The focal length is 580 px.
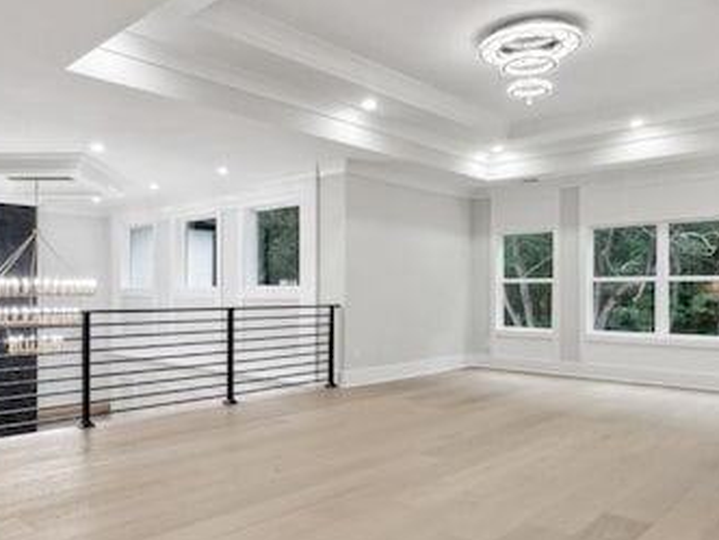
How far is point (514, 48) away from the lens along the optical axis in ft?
13.7

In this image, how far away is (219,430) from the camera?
4.29 m

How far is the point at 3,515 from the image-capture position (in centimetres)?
258

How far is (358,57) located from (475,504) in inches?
132

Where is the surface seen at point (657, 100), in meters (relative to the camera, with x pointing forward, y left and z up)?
(5.80, -2.78, 1.58)

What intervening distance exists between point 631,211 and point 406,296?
284 cm

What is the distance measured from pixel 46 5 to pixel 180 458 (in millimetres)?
2645

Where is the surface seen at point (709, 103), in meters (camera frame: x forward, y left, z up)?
(5.73, -3.20, 1.53)

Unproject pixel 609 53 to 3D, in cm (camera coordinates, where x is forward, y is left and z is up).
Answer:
(469, -189, 165)

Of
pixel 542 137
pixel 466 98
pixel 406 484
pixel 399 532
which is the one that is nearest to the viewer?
pixel 399 532

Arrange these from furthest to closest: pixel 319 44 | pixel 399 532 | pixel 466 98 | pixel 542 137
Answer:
1. pixel 542 137
2. pixel 466 98
3. pixel 319 44
4. pixel 399 532

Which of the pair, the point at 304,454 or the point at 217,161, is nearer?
the point at 304,454

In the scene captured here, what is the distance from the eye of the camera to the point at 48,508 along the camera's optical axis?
2667 mm

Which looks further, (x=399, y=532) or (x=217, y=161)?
(x=217, y=161)

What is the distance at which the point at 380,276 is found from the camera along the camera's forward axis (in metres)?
7.04

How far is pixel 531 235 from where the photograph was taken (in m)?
8.16

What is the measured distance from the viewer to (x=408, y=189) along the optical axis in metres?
7.49

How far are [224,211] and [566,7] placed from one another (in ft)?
17.8

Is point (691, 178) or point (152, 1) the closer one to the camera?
point (152, 1)

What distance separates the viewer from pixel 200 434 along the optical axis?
13.6 ft

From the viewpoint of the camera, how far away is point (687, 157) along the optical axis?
648cm

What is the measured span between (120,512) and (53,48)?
2.67 metres

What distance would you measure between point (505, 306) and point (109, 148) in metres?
5.53
